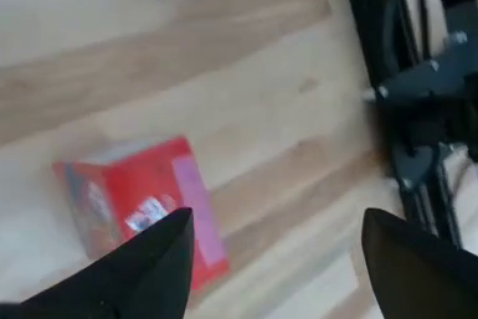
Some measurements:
1. hmm, the box at 132,181... left of my hand or right?
left
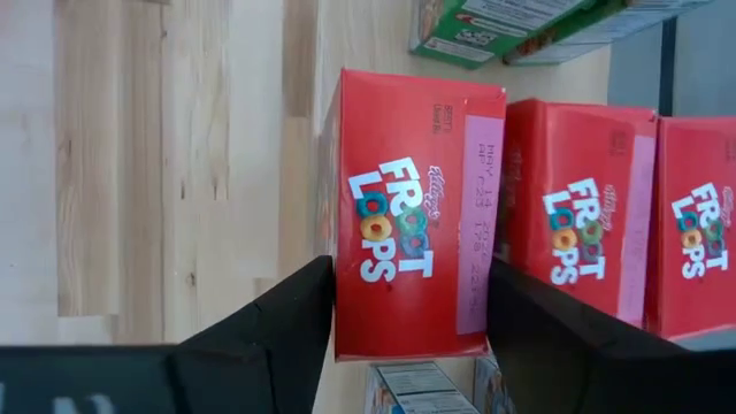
2. hmm, the red box at 691,288... left of my hand or right?
right
